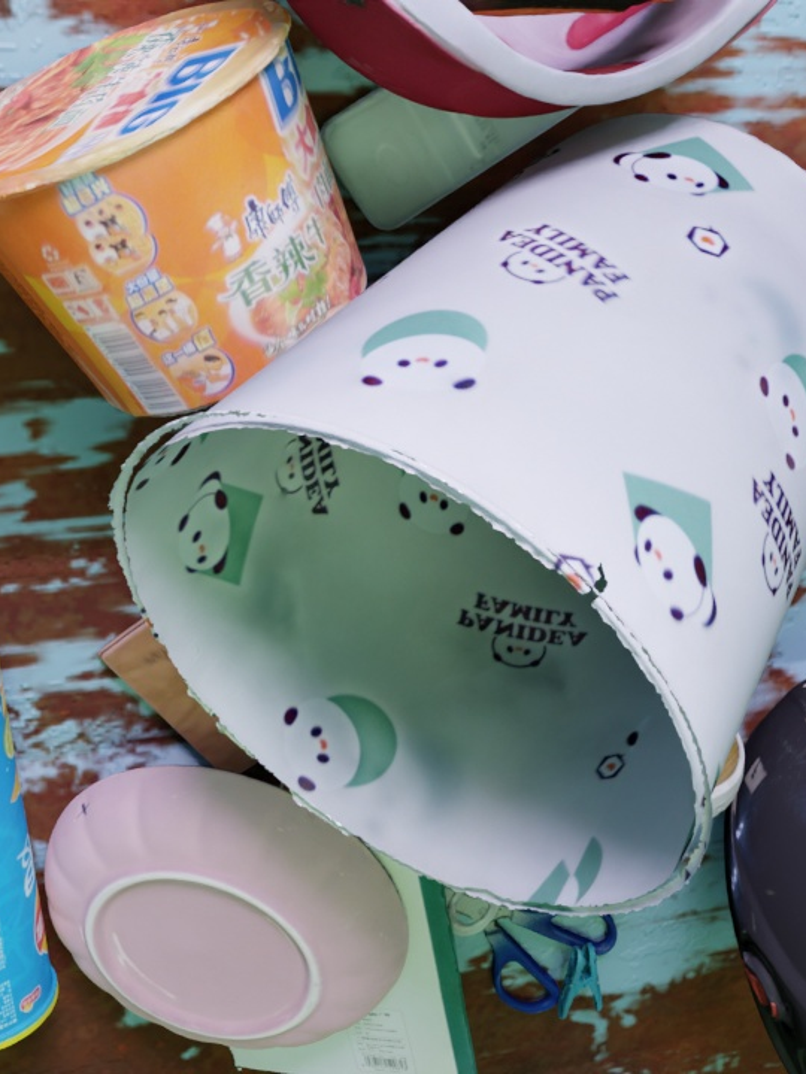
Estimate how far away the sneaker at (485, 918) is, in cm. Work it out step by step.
Edges: (452, 925), (745, 755)
True size across the view ≈ 17.9 cm
Size in the image = √((745 − 452)² + (925 − 755)²) = 339 px
Focal length ≈ 1370 px
Depth = focal length × true size / size in the image = 1370 × 17.9 / 339 = 72.3 cm
